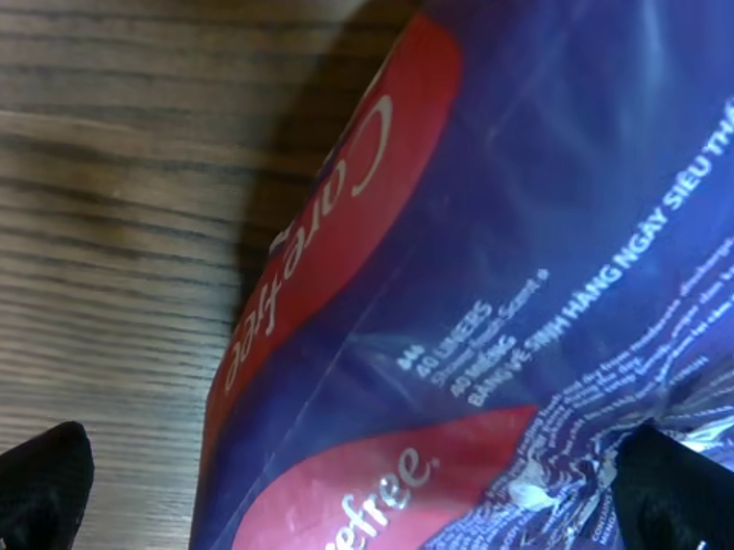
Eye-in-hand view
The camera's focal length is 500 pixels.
how about the spot at 80,385, is it farther than 22 centimeters from the camera
Format: JSON
=> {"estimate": false}
Quick one: depth of the pack at 542,306, in cm? Format: JSON
=> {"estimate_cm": 6.1}
Judge whether the spot at 704,506 lies more than 10 centimeters away from the camera. Format: JSON
=> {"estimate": false}
Farther one, the spot at 383,162 or the spot at 632,474? Format: JSON
=> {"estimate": "spot at 632,474"}
